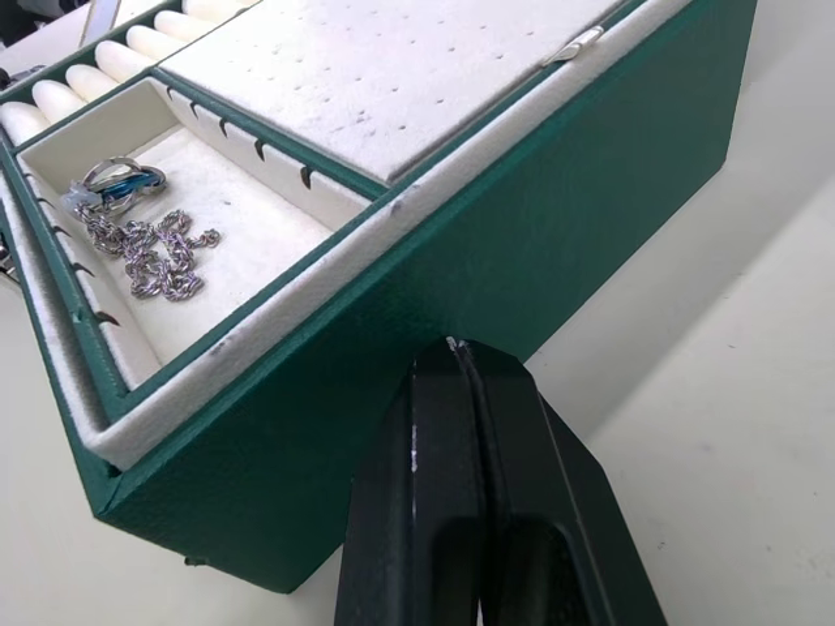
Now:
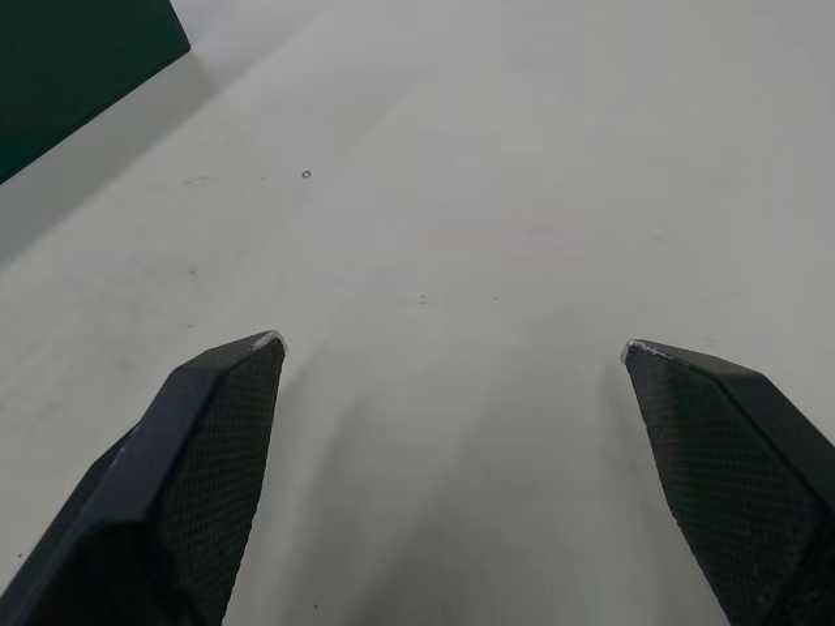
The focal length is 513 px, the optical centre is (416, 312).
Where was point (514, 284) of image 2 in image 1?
out of view
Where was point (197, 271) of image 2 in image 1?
out of view
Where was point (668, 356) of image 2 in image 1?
on the gripper
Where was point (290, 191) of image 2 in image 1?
out of view
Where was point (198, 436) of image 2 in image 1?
on the gripper
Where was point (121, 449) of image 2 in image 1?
on the gripper
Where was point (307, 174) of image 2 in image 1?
out of view
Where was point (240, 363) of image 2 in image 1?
on the gripper
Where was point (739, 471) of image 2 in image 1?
on the gripper
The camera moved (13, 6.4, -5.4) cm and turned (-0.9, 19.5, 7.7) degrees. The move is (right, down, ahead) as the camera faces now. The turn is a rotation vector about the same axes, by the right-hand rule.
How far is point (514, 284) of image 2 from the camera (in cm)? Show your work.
Match in image 1: out of view, so can't triangulate
Estimated depth ≈ 13.0 cm
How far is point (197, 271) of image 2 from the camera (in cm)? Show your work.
Match in image 1: out of view, so can't triangulate
Estimated depth ≈ 14.6 cm
